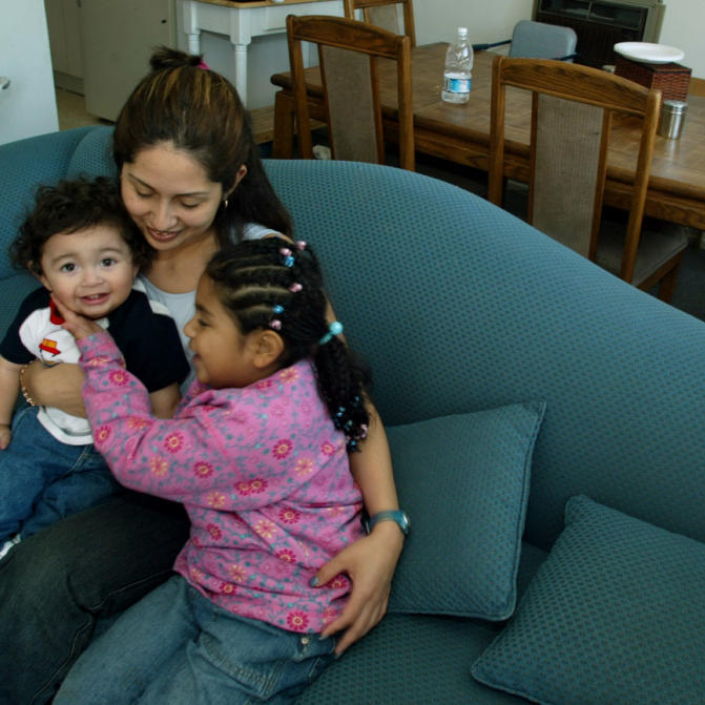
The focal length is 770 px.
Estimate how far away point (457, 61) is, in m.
2.57
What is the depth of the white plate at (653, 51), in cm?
237.9
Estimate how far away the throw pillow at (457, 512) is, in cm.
114.4
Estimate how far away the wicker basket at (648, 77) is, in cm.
236.3
